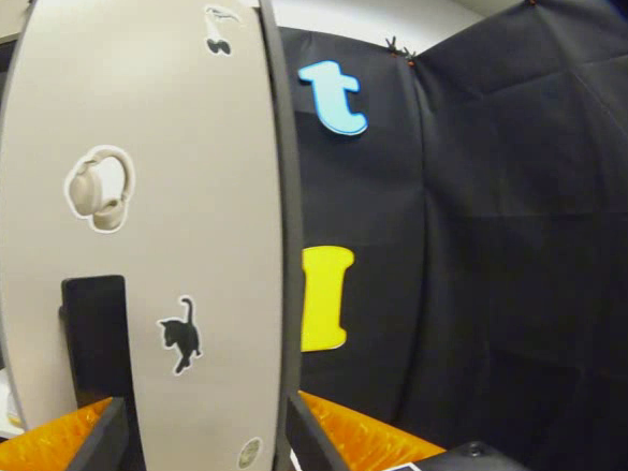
[request] distance from camera to the surface at (481,168) (meters)?
[reply] about 0.913 metres
[request] For this image, is the surface at (454,163) less than 0.6 metres away from the camera? Reply YES or NO.
[reply] NO
[request] Between the surface at (375,370) and the surface at (363,171), how far is it (meters)?
[reply] about 0.692 metres
[request] How far does the surface at (363,171) lie from the point of view of this shot (meters)?
[reply] about 1.010 metres
[request] Give me the depth of the surface at (330,35). Give it in meters.
[reply] about 1.025 metres
[request] Estimate the real-world distance between the surface at (389,398) and the surface at (481,168). Give it in meters.
[reply] about 0.863 metres
[request] Could you tell me how far apart the surface at (454,163) and the surface at (404,319) really are (meters)?
[reply] about 0.563 metres
[request] From the camera, how far is the surface at (375,370) (meters)?
[reply] about 1.025 metres
